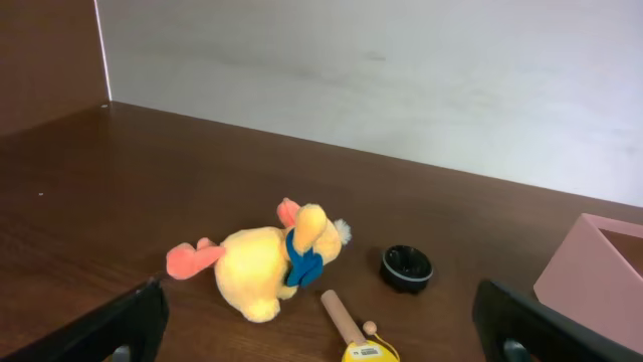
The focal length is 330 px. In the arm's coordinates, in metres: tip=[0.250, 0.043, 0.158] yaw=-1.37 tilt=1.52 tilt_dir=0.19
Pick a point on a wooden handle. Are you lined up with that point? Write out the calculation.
Wooden handle: pixel (345, 323)
Going straight down, the gripper lands: below the image
Offset right in the image ~ 0.043 m
Offset up in the image ~ 0.115 m
Image right, in the arm's axes = (cos(yaw), sin(yaw)) = (cos(-1.37), sin(-1.37)) = (0.199, -0.980)
Image up, in the arm's axes = (-sin(yaw), cos(yaw)) = (0.980, 0.199)
Move = offset right * image right + offset up * image up = 0.043 * (0.199, -0.980) + 0.115 * (0.980, 0.199) = (0.121, -0.019) m
New position = tip + move = (0.250, 0.043) + (0.121, -0.019) = (0.371, 0.024) m
Length of the move = sqrt(0.121**2 + (-0.019)**2) = 0.122 m
Lined up (within 0.02 m)? 0.122 >= 0.02, so no
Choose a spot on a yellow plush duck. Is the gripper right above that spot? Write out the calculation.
Yellow plush duck: pixel (268, 259)
Going straight down, the gripper lands: below the image
Offset right in the image ~ -0.027 m
Offset up in the image ~ 0.134 m
Image right, in the arm's axes = (cos(yaw), sin(yaw)) = (cos(-1.37), sin(-1.37)) = (0.199, -0.980)
Image up, in the arm's axes = (-sin(yaw), cos(yaw)) = (0.980, 0.199)
Move = offset right * image right + offset up * image up = -0.027 * (0.199, -0.980) + 0.134 * (0.980, 0.199) = (0.126, 0.053) m
New position = tip + move = (0.250, 0.043) + (0.126, 0.053) = (0.376, 0.096) m
Length of the move = sqrt(0.126**2 + 0.053**2) = 0.137 m
Lined up (within 0.02 m)? 0.137 >= 0.02, so no
